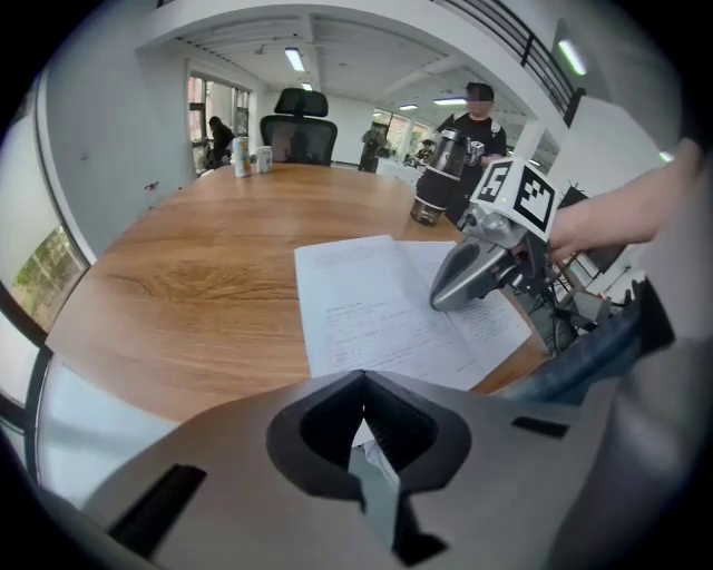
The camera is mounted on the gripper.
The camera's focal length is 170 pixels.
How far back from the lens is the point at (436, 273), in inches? 10.6
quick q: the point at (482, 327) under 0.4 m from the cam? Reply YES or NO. YES
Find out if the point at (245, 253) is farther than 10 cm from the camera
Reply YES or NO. YES
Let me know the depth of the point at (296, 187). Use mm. 464
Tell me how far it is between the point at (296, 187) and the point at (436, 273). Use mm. 478
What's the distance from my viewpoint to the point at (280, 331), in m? 0.164
